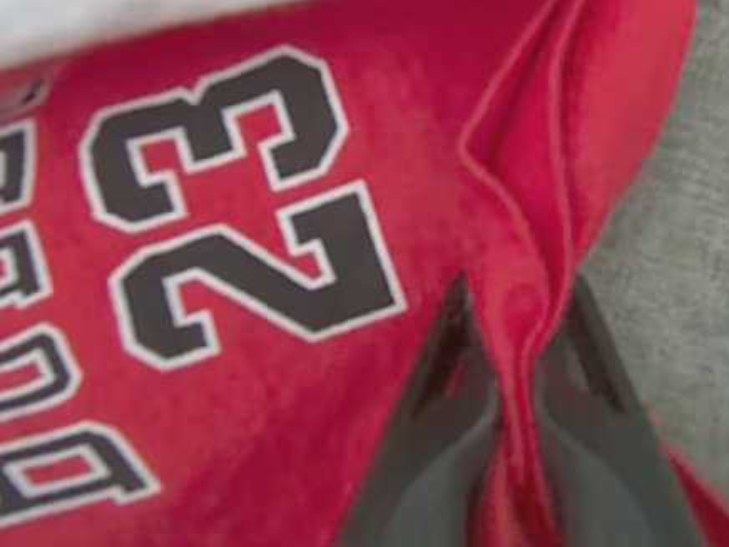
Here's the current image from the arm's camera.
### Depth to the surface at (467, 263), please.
93 millimetres

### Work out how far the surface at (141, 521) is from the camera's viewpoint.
94 millimetres

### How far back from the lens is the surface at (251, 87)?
101 millimetres

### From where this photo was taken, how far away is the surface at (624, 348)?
92 millimetres

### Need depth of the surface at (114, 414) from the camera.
96 millimetres

